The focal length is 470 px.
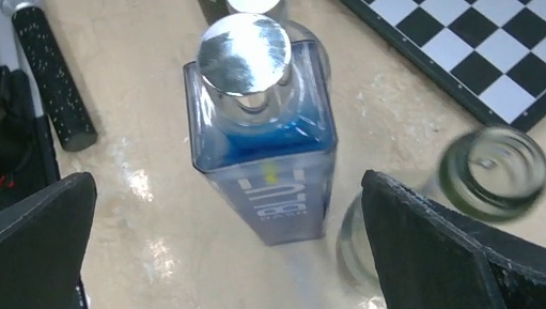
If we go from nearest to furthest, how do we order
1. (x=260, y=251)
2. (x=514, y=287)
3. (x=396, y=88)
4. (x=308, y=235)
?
(x=514, y=287) < (x=308, y=235) < (x=260, y=251) < (x=396, y=88)

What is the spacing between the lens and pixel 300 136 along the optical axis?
18.7 cm

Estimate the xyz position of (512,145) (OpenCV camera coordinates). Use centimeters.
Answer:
(7.6, -0.3, 15.6)

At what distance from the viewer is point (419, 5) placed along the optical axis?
485 millimetres

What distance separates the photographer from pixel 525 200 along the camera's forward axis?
15.2 cm

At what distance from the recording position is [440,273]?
0.101 m

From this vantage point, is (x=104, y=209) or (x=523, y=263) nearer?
(x=523, y=263)

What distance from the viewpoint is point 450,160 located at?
16.3 centimetres

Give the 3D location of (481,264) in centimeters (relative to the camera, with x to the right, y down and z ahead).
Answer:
(3.6, 1.9, 8.6)

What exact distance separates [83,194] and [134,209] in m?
0.359

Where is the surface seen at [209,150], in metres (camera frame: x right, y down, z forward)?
(-0.027, -0.002, 0.192)

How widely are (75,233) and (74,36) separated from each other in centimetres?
48.6

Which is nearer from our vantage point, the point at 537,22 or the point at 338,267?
the point at 338,267

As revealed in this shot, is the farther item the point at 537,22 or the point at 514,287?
the point at 537,22

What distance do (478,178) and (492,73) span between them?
1.134 feet

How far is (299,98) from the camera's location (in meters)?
0.188

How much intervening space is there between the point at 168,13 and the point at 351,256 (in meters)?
0.366

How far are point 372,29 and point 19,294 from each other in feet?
1.542

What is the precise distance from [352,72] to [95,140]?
28.4cm

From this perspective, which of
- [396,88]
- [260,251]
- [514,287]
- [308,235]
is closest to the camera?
[514,287]

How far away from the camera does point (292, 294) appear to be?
43.4 cm

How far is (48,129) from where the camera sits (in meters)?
0.503

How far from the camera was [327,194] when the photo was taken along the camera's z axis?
0.277 meters
